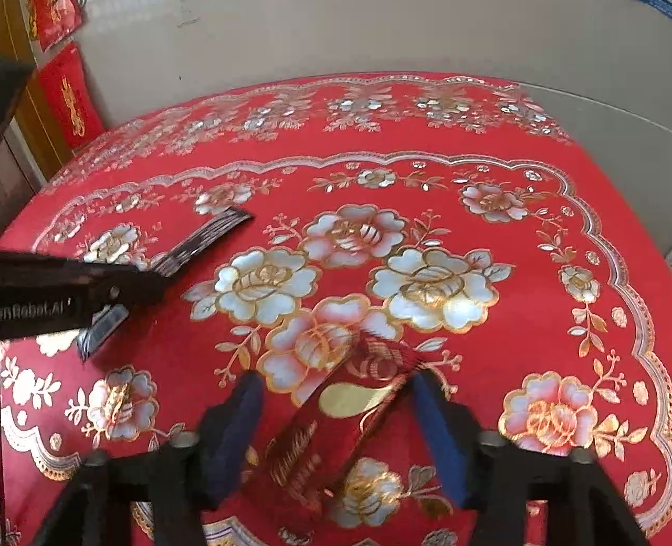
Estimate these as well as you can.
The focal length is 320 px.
Estimate the camera's range to the spot at (530, 352).
A) 68 millimetres B) 125 millimetres
Answer: B
Please estimate how far the spot at (312, 165) lies from the spot at (204, 380).
A) 185 millimetres B) 122 millimetres
Answer: A
depth from camera for the spot at (204, 380)
A) 98 millimetres B) 137 millimetres C) 50 millimetres D) 70 millimetres
Answer: B
What's the distance from my viewpoint to the spot at (350, 459)?
A) 51 millimetres B) 104 millimetres
Answer: B
Determine whether the spot at (588, 287) is positioned farther from the camera than the spot at (494, 165).
A) Yes B) No
Answer: B
what is distance of the spot at (544, 98) to the camera
A) 421 millimetres B) 762 millimetres
Answer: A
Need depth of the spot at (312, 165) from the camera.
A) 170 millimetres B) 114 millimetres C) 254 millimetres D) 77 millimetres
Answer: C
